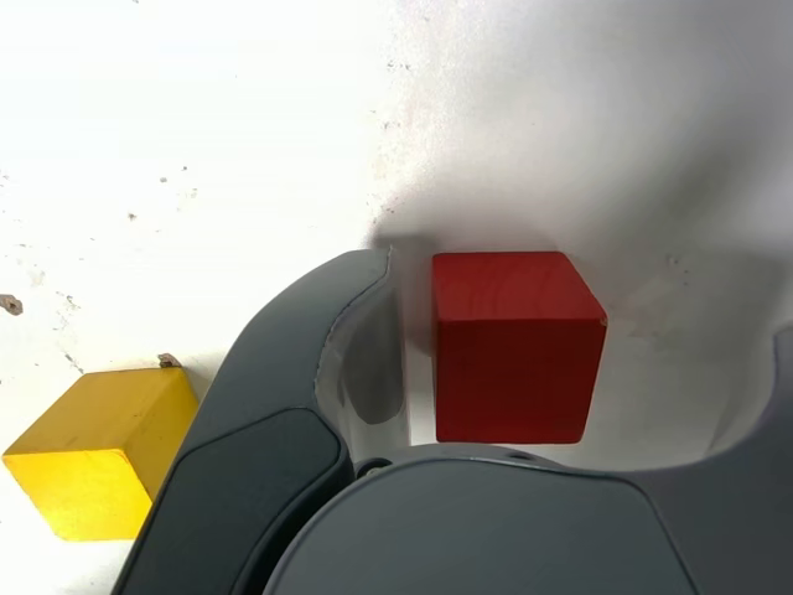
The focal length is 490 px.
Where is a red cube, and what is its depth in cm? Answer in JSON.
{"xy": [516, 355], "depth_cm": 11.9}
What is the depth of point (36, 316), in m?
0.167
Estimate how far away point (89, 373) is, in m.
0.178
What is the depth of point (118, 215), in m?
0.147
